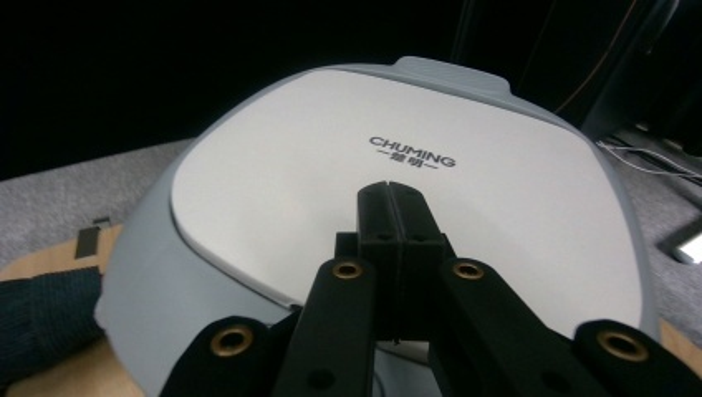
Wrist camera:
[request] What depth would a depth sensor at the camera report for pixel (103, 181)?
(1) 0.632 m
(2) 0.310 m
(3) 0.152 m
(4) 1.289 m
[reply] 4
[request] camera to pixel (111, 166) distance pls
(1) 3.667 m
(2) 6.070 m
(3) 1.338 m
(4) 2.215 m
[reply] 3
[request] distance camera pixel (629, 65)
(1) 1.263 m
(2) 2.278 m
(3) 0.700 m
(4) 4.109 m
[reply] 1
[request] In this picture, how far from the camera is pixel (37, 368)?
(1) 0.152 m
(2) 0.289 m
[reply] 2
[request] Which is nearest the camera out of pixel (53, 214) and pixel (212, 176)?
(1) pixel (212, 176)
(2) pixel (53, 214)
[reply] 1
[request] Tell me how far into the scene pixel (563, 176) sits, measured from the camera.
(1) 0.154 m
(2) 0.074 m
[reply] 1
